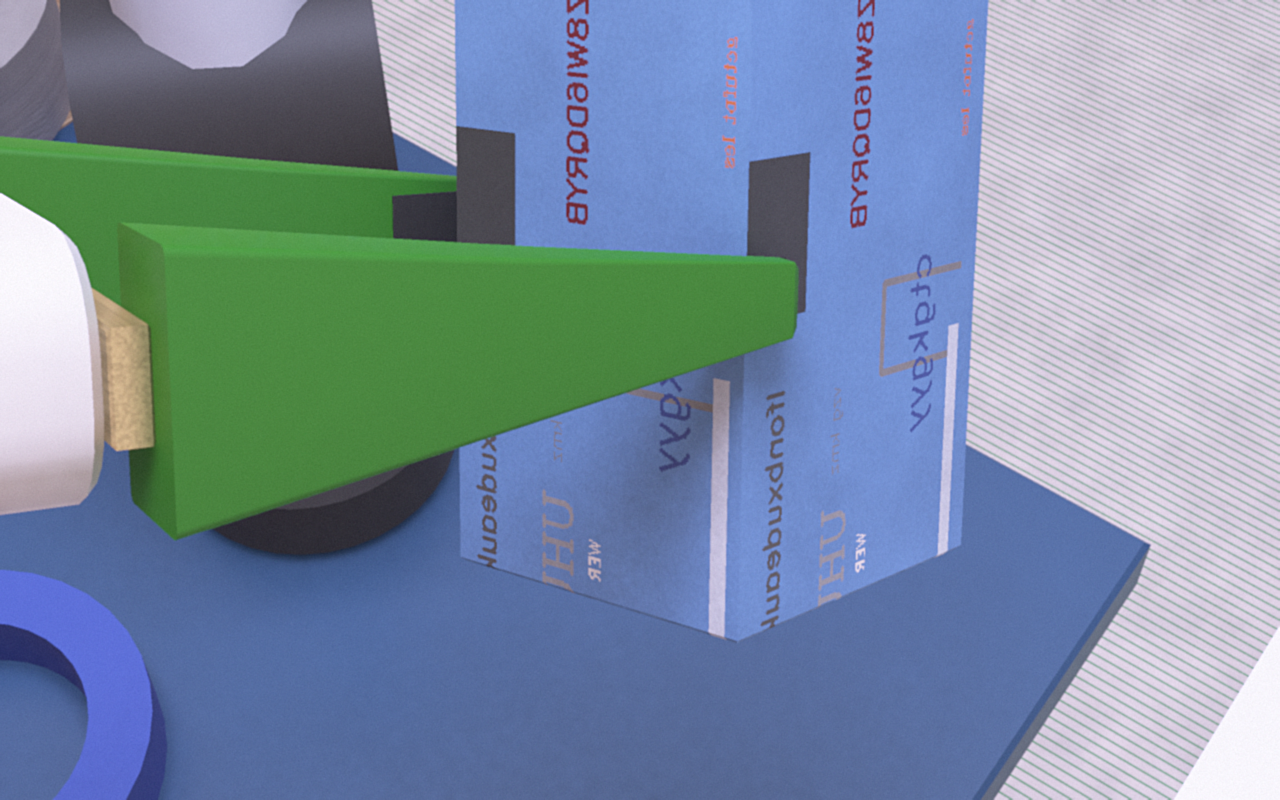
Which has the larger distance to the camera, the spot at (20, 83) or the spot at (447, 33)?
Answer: the spot at (447, 33)
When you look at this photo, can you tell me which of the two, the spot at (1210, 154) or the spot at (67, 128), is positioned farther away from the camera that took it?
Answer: the spot at (1210, 154)
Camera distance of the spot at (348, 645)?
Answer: 66.8 centimetres
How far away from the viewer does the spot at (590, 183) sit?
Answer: 35.8 centimetres
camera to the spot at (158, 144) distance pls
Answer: 54.7 centimetres
